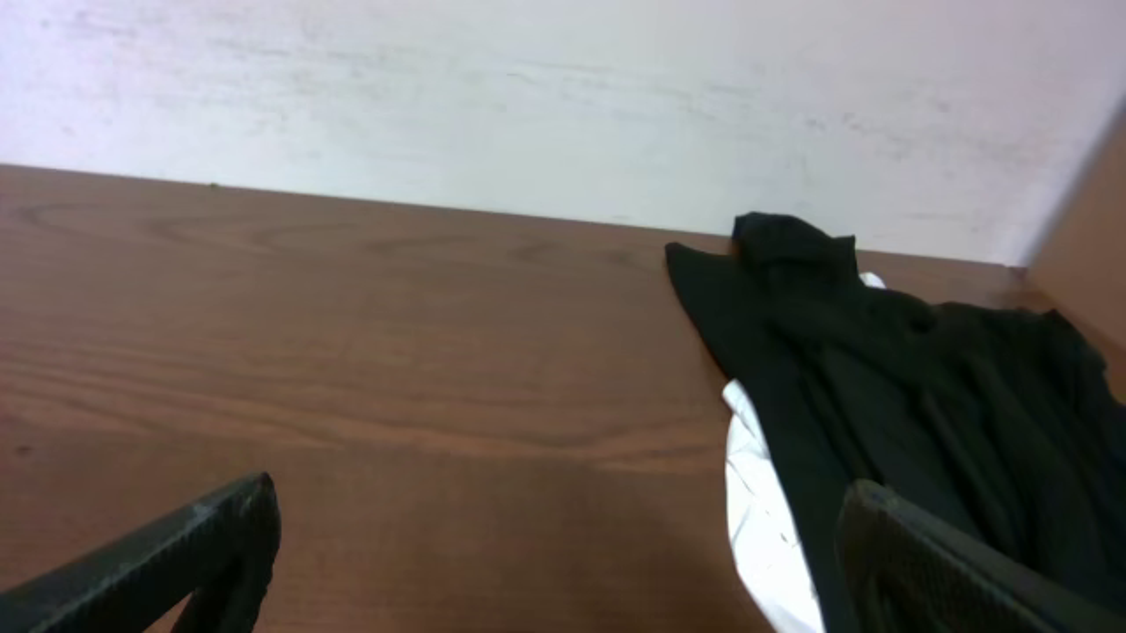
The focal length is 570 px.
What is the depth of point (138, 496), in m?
0.276
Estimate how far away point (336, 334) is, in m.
0.400
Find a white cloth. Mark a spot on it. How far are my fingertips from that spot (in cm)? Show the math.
Where the fingertips would meet: at (556, 523), depth ≈ 9.5 cm
White cloth: at (771, 568), depth ≈ 27.7 cm
Ahead = object depth − fingertip depth = 27.7 − 9.5 = 18.2 cm
Right of the fingertips ≈ 10.4 cm
Down from the fingertips ≈ 9.0 cm
Distance = √(ahead² + right² + down²) = √(18.2² + 10.4² + 9.0²) = 22.8 cm
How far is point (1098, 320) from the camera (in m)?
0.553
